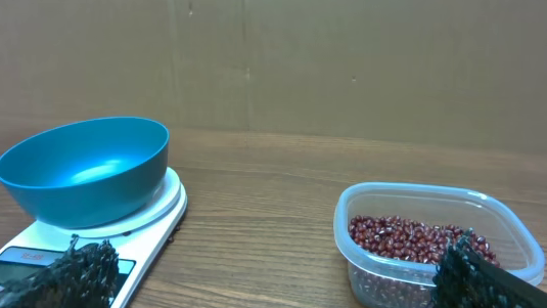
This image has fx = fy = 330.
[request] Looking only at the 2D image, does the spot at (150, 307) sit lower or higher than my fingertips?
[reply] lower
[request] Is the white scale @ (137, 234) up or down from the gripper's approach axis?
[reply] down
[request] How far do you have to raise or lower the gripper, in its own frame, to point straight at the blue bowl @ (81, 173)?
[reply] down 13.9 cm
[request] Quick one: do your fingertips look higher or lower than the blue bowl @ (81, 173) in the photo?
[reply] lower
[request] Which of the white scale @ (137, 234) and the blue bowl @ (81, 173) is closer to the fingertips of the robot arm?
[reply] the white scale
